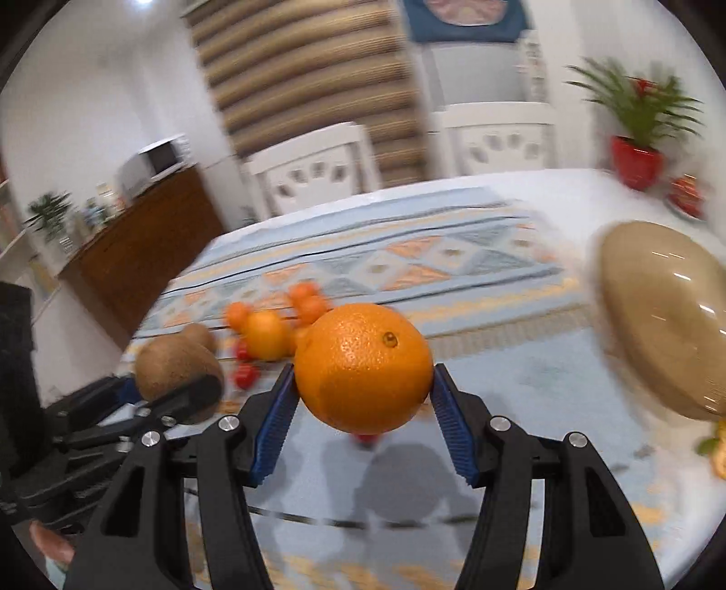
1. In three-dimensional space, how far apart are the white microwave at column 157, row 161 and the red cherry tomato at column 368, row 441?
184.7 cm.
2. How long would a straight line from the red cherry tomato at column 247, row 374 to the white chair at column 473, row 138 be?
72.1 cm.
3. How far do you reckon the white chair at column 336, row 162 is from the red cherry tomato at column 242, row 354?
62.6 cm.
